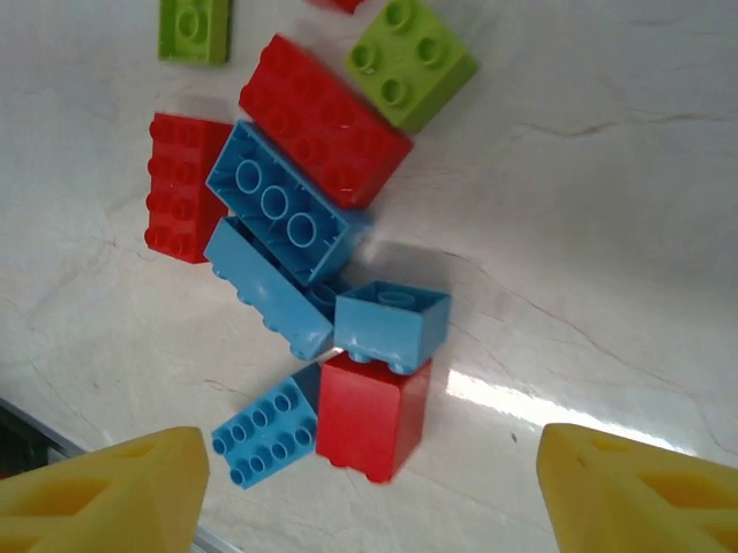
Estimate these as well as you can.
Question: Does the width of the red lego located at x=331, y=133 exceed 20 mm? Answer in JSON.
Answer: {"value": true}

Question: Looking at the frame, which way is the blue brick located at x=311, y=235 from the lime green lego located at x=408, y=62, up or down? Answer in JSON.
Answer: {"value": "down"}

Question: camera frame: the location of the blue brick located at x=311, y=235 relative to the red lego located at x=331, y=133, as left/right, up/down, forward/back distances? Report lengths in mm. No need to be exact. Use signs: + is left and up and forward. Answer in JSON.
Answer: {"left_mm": 8, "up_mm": -35, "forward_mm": 13}

